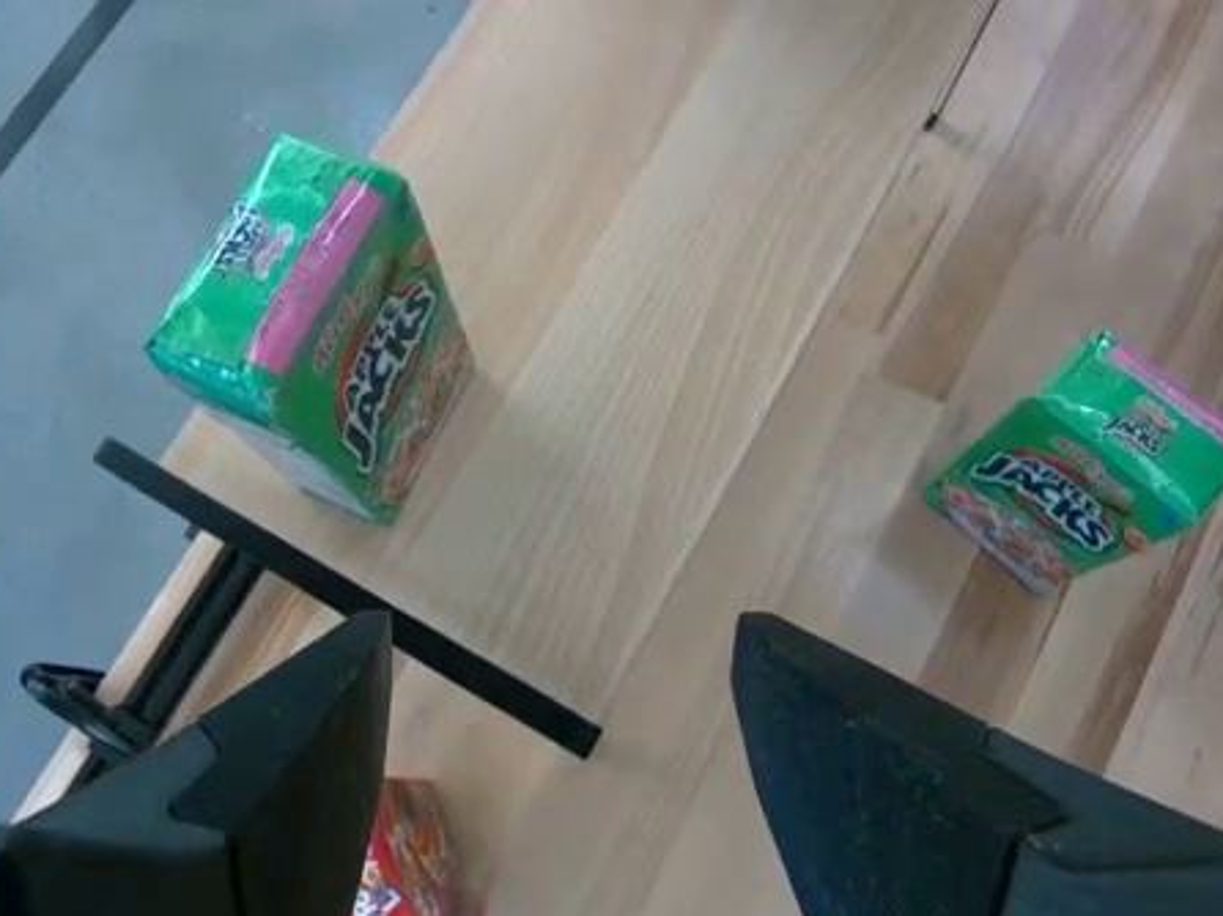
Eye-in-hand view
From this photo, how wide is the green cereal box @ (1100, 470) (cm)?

7.3 cm

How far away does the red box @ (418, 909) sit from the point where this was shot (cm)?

32.8 cm

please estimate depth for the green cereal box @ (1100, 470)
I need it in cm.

33.6 cm

